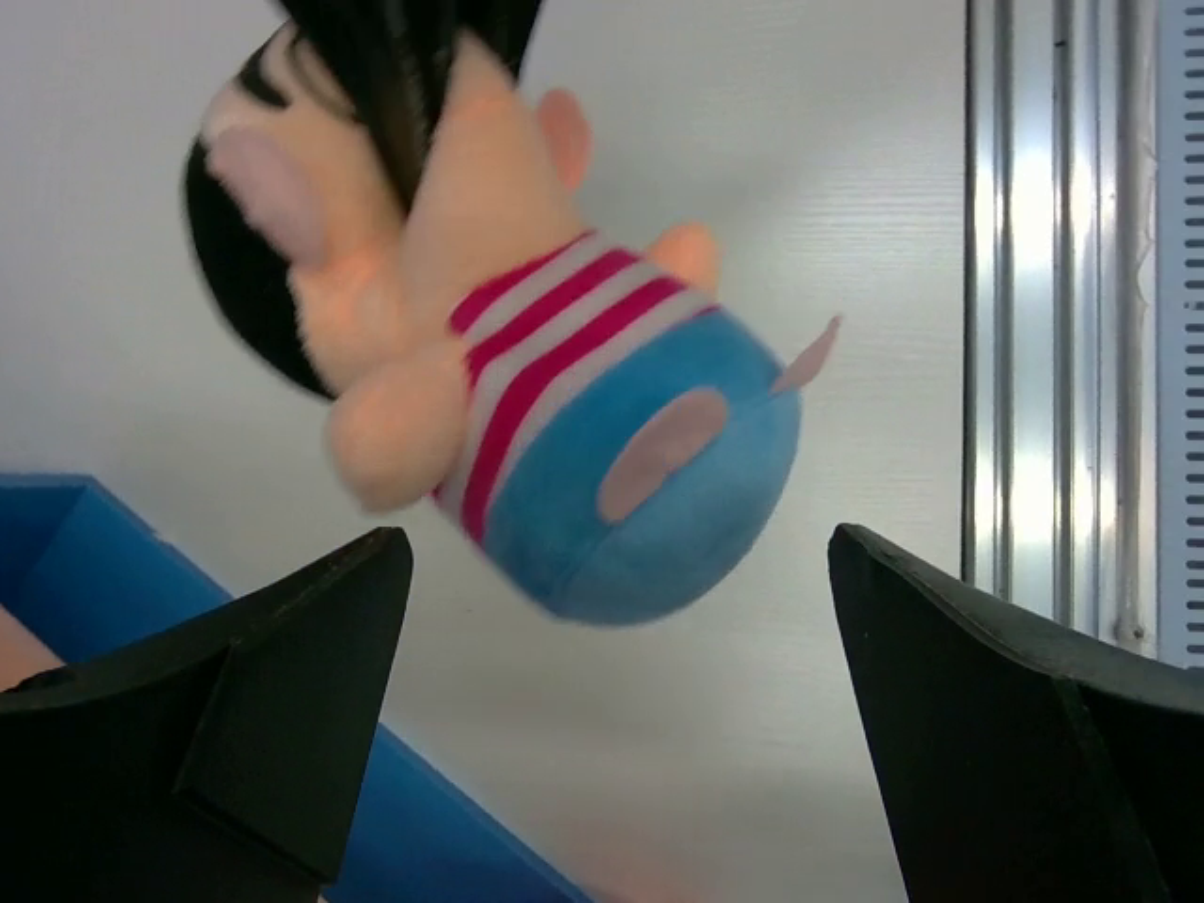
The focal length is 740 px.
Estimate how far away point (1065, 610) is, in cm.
38.0
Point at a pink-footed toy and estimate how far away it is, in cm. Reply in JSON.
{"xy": [533, 375], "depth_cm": 14.2}
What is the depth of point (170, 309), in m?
0.470
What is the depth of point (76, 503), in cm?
46.1
